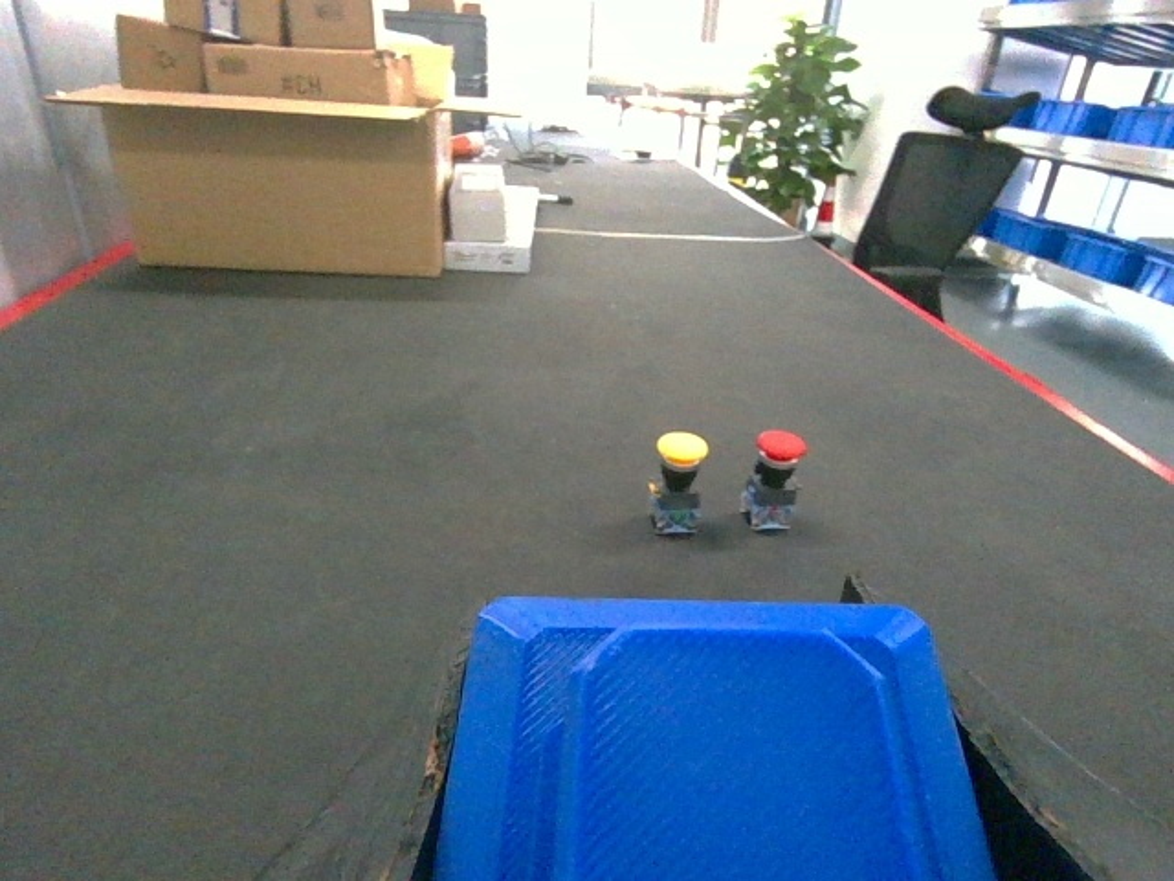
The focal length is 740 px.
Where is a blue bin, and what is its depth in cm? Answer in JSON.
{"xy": [707, 742], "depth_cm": 6.9}
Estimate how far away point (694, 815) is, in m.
0.067
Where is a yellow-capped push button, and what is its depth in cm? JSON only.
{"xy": [679, 479], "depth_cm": 57.6}
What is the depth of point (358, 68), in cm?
103.4
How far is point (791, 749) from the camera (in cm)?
6.9
